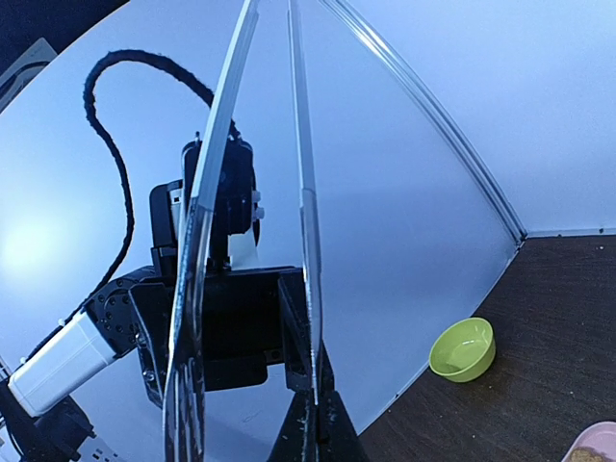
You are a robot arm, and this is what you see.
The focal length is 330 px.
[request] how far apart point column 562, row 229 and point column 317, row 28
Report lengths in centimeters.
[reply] 64.4 centimeters
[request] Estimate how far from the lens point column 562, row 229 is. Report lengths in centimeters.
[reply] 52.6 centimeters
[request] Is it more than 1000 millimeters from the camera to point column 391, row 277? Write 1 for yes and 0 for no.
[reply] 0
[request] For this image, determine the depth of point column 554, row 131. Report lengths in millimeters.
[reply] 418 millimeters
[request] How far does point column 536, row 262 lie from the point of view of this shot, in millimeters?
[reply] 520 millimeters
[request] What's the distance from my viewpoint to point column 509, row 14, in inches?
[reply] 13.5 inches
